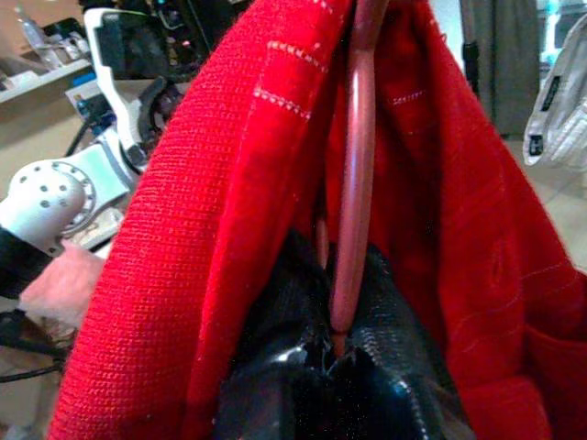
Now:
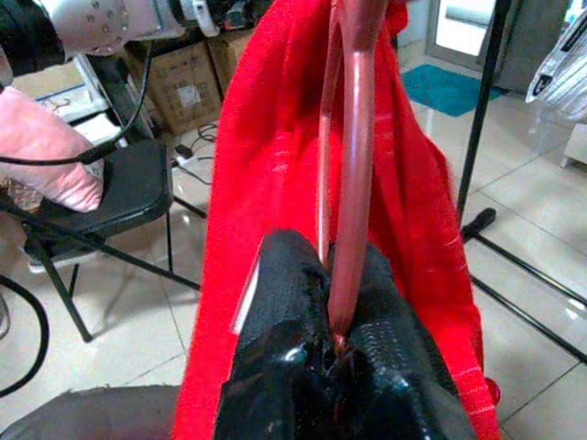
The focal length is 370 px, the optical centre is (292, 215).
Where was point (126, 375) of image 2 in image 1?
out of view
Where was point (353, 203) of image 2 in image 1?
moved
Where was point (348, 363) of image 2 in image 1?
on the gripper
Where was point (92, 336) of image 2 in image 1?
out of view
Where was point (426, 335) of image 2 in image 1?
on the gripper
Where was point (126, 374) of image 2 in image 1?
out of view
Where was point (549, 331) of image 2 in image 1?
out of view
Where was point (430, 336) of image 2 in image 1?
on the gripper
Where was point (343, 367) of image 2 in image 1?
on the gripper
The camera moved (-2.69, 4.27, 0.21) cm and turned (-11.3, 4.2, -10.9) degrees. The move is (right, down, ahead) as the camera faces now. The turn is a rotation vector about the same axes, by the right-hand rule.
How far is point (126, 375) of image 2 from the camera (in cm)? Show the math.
Match in image 1: out of view, so can't triangulate
Estimated depth ≈ 100.7 cm
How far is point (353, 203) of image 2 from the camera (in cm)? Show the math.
Match in image 1: it moved, so can't triangulate
Estimated depth ≈ 5.8 cm
